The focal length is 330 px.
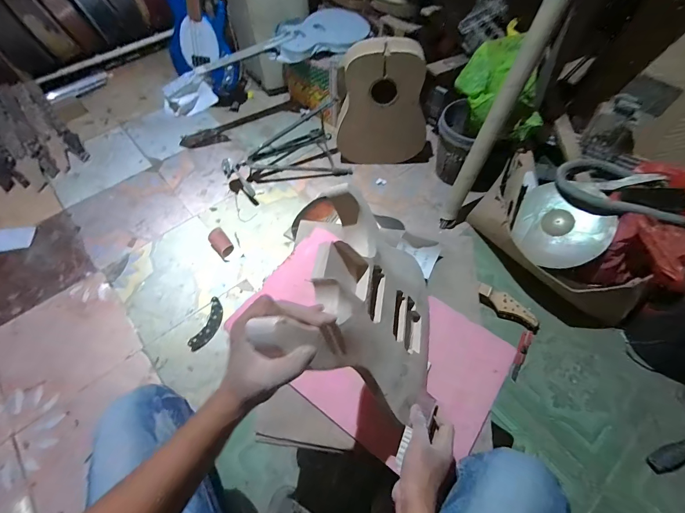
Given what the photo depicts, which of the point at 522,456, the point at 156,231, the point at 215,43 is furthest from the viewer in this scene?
the point at 215,43

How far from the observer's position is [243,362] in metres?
0.328

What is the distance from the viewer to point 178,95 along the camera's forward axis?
4.403 ft

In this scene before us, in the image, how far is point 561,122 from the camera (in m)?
1.190

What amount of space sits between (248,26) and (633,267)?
1.741 metres

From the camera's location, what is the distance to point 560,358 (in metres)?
1.061

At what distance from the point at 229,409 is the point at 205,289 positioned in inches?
38.24

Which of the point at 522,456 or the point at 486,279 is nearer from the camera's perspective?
the point at 522,456

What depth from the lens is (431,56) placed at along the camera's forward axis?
137.2cm

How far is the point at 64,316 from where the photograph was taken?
1.159 meters

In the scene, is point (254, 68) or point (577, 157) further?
point (254, 68)

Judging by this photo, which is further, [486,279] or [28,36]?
[28,36]

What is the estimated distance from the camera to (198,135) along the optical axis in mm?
1616

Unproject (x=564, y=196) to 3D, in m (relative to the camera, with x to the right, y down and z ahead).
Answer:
(0.707, -0.191, 1.044)

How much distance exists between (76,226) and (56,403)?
689 mm

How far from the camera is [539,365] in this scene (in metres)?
1.051

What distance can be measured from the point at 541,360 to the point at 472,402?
58.3 centimetres

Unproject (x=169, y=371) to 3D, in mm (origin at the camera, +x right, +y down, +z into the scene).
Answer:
(-563, 373, 1065)

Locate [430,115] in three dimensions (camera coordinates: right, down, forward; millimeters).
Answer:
(425, -682, 1583)

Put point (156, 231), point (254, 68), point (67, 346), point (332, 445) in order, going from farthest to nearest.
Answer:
1. point (254, 68)
2. point (156, 231)
3. point (67, 346)
4. point (332, 445)

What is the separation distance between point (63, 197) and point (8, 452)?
96.0cm

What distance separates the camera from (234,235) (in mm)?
1300

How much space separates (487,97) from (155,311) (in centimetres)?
137.0
